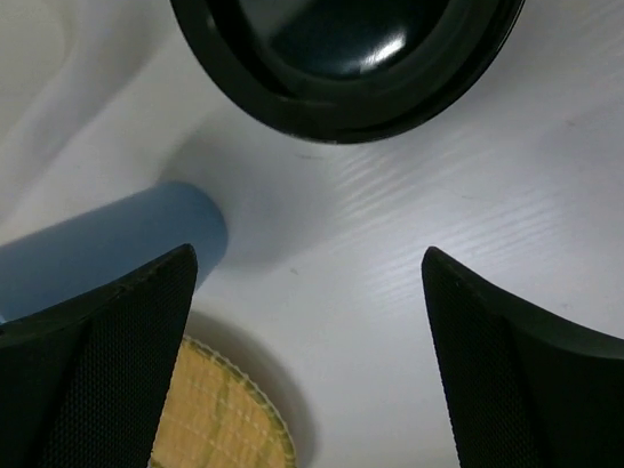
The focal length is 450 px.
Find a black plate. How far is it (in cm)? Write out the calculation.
Position in the image: (344, 35)
Edge pixels: (185, 35), (506, 35)
Size in pixels = 506 - 185 = 321 px
Real size ~ 13.5 cm
Depth = focal length * real size / size in pixels = 450 * 13.5 / 321 = 18.9 cm
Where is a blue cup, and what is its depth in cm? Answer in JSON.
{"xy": [24, 276], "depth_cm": 16.2}
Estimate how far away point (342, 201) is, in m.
0.230
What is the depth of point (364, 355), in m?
0.268
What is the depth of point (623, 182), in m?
0.180
